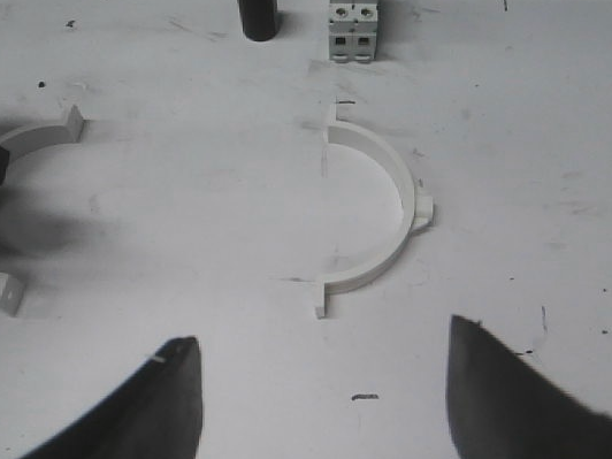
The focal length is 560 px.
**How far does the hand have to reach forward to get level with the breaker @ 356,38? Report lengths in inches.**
About 13.6 inches.

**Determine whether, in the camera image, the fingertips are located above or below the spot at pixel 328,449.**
In the camera image, the fingertips are above the spot at pixel 328,449.

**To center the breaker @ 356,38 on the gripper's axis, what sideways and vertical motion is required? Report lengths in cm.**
Go 2.3 centimeters to the right and 4.9 centimeters up.

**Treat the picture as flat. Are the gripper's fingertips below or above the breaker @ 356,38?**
In the picture, the gripper's fingertips are below the breaker @ 356,38.

